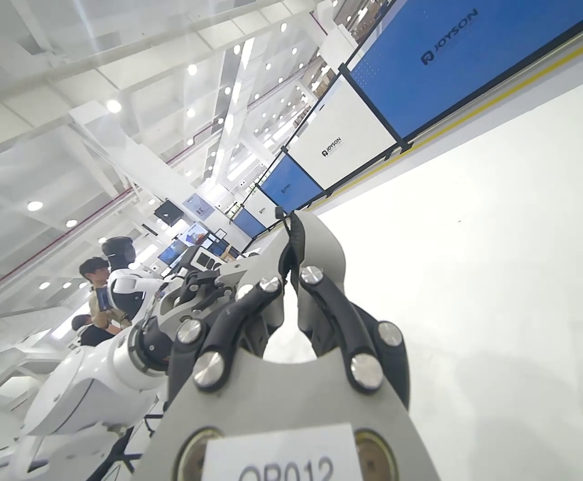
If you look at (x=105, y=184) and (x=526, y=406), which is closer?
(x=526, y=406)

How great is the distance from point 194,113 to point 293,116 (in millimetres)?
3170

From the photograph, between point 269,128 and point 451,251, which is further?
point 269,128

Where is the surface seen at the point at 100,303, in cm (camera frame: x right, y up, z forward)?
(-130.0, -49.0, 135.5)

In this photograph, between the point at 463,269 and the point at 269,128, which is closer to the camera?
the point at 463,269

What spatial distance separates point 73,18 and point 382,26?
4.73 m

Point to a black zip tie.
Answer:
[280, 212]

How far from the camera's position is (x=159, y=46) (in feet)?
13.94

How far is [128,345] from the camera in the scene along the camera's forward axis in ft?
0.67

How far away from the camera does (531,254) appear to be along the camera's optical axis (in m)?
0.18

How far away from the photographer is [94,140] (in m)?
4.00

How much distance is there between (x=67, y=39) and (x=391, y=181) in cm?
567.4

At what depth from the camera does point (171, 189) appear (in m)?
4.84

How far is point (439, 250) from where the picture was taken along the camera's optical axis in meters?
0.26

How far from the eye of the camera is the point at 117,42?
3.80 meters

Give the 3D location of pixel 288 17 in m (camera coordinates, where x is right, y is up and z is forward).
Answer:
(-0.164, 5.824, 5.612)

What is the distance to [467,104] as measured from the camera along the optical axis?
72.70 inches

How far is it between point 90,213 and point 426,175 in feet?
26.89
